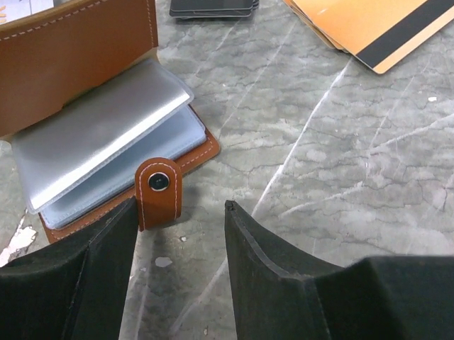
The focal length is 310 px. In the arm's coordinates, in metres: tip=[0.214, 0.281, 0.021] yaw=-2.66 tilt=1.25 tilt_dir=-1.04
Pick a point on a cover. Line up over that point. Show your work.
Cover: pixel (28, 64)
Where the gripper would land: (180, 207)
Offset right in the picture ≈ -0.052 m
Offset up in the picture ≈ 0.047 m
Picture right, in the arm's axes = (cos(yaw), sin(yaw)) = (cos(-2.66), sin(-2.66)) = (-0.886, -0.463)
Picture up, in the arm's axes = (-sin(yaw), cos(yaw)) = (0.463, -0.886)
Move = offset right · picture right + offset up · picture up = -0.052 · (-0.886, -0.463) + 0.047 · (0.463, -0.886) = (0.068, -0.018) m
New position = tip + move = (0.214, 0.281) + (0.068, -0.018) = (0.282, 0.263) m
Distance to move = √(0.068² + (-0.018)²) = 0.070 m
Lined up before moving (within 0.02 m)? 0.070 ≥ 0.02, so no
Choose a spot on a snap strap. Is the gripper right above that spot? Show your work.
Snap strap: pixel (159, 192)
Where the gripper would land: (180, 207)
Offset right in the picture ≈ -0.008 m
Offset up in the picture ≈ 0.006 m
Picture right, in the arm's axes = (cos(yaw), sin(yaw)) = (cos(-2.66), sin(-2.66)) = (-0.886, -0.463)
Picture up, in the arm's axes = (-sin(yaw), cos(yaw)) = (0.463, -0.886)
Move = offset right · picture right + offset up · picture up = -0.008 · (-0.886, -0.463) + 0.006 · (0.463, -0.886) = (0.010, -0.002) m
New position = tip + move = (0.214, 0.281) + (0.010, -0.002) = (0.224, 0.279) m
Distance to move = √(0.010² + (-0.002)²) = 0.010 m
Lined up (within 0.02 m)? 0.010 < 0.02, so yes
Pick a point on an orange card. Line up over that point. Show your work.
Orange card: pixel (382, 29)
Where the gripper would land: (180, 207)
Offset right in the picture ≈ 0.119 m
Offset up in the picture ≈ 0.107 m
Picture right, in the arm's axes = (cos(yaw), sin(yaw)) = (cos(-2.66), sin(-2.66)) = (-0.886, -0.463)
Picture up, in the arm's axes = (-sin(yaw), cos(yaw)) = (0.463, -0.886)
Move = offset right · picture right + offset up · picture up = 0.119 · (-0.886, -0.463) + 0.107 · (0.463, -0.886) = (-0.056, -0.150) m
New position = tip + move = (0.214, 0.281) + (-0.056, -0.150) = (0.158, 0.131) m
Distance to move = √((-0.056)² + (-0.150)²) = 0.160 m
Lined up before moving (within 0.02 m)? 0.160 ≥ 0.02, so no
